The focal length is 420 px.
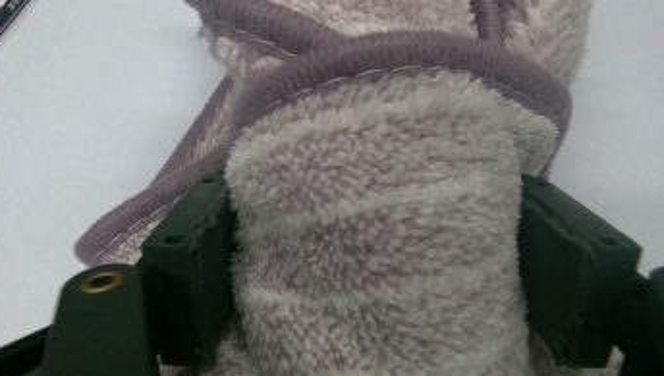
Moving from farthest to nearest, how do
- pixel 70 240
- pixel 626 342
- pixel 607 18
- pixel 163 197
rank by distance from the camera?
pixel 607 18 → pixel 70 240 → pixel 163 197 → pixel 626 342

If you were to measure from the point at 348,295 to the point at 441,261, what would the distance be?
0.052ft

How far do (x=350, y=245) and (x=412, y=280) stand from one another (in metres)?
0.011

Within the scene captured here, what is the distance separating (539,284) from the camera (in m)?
0.077

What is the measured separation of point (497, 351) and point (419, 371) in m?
0.013

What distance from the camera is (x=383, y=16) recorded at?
82mm

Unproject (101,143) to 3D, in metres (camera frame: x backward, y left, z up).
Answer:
(-0.138, 0.076, 0.015)

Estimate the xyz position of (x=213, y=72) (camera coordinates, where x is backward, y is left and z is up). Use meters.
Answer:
(-0.149, 0.042, 0.041)

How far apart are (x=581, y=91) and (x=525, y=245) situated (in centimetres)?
8.5

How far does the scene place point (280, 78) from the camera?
0.074 meters

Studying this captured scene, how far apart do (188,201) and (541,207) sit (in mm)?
69

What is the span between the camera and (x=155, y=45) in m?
0.157

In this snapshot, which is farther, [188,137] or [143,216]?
[188,137]

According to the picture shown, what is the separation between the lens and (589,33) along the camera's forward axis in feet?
0.492

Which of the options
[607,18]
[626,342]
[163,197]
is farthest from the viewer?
[607,18]

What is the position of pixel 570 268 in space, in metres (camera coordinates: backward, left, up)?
(-0.069, -0.040, -0.014)

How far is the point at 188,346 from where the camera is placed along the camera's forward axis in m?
0.070

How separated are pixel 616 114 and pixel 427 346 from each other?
114mm

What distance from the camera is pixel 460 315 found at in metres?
0.066

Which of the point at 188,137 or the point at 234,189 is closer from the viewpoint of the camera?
the point at 234,189

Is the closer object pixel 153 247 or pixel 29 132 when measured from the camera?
pixel 153 247

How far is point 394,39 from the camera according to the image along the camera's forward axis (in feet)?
0.230

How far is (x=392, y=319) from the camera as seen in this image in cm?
6.5
